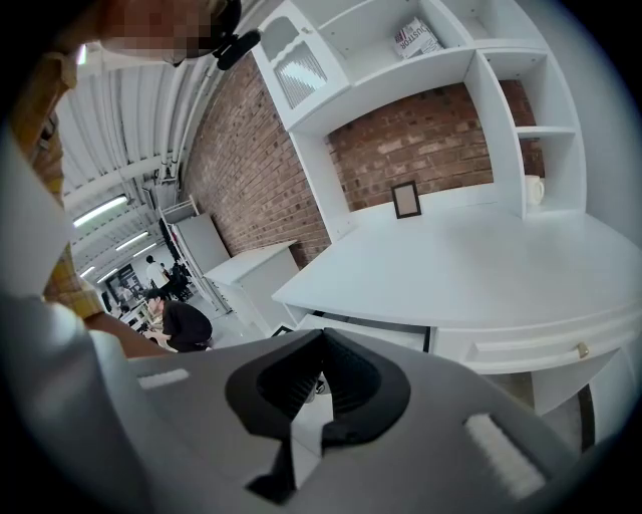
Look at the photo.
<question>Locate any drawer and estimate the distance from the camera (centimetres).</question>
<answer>[373, 331], 33.0 cm</answer>
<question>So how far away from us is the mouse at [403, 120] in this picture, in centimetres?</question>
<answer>not found</answer>
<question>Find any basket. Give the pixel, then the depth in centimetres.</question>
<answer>can't see any basket</answer>
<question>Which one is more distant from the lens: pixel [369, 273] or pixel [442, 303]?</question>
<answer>pixel [369, 273]</answer>
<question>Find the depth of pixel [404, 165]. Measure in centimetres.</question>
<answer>around 58.7 cm</answer>
